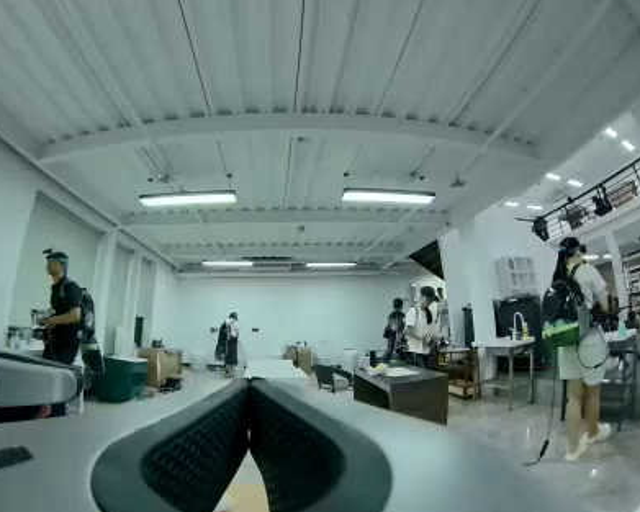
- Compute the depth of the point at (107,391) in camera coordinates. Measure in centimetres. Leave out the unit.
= 216.1
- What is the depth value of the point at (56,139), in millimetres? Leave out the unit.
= 1404
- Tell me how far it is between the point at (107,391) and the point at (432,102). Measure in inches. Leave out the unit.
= 191.8
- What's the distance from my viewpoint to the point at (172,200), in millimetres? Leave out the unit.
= 2419
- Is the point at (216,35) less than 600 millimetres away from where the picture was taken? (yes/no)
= No
